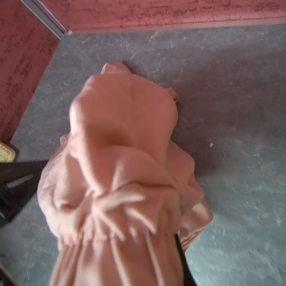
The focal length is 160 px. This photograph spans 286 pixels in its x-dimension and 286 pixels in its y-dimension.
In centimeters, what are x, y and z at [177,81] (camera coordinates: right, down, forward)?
(8.5, -14.1, 38.6)

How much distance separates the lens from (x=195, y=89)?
36.0 cm

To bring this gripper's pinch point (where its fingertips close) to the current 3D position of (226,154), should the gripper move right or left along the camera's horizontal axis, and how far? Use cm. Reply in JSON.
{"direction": "right", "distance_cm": 15.4}

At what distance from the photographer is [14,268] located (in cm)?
44.8

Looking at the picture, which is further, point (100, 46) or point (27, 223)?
point (100, 46)

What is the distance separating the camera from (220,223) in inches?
10.80

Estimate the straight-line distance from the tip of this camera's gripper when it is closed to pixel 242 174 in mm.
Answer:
251

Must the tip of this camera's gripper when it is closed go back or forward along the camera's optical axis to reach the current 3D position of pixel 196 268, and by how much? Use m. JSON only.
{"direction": "forward", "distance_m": 0.178}

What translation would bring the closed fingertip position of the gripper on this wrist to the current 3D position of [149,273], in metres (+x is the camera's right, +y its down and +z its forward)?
(-0.005, -0.001, -0.032)

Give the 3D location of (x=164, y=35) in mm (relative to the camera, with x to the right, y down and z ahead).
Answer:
(63, -283, 442)

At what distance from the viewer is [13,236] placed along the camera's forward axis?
0.479 m

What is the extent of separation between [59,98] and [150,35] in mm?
353

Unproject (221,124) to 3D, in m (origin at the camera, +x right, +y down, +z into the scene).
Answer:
(0.161, -0.035, 0.315)

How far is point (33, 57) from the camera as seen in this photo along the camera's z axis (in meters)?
0.660

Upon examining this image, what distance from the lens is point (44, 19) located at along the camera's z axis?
0.643 m

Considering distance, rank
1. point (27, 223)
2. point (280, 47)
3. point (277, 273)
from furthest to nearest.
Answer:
point (27, 223) > point (280, 47) > point (277, 273)

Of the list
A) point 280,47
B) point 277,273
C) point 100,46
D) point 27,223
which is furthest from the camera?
point 100,46

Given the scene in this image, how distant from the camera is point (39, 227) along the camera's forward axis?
1.476 ft

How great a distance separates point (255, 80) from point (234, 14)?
0.604 ft

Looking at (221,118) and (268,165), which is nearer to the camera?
(268,165)

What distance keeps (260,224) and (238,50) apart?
333mm

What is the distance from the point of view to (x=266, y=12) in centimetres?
33.5

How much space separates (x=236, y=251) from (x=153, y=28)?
0.542 metres

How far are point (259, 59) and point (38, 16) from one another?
2.516 feet

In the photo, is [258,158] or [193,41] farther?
[193,41]

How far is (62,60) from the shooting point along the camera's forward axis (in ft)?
2.039

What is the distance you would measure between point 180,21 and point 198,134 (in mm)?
325
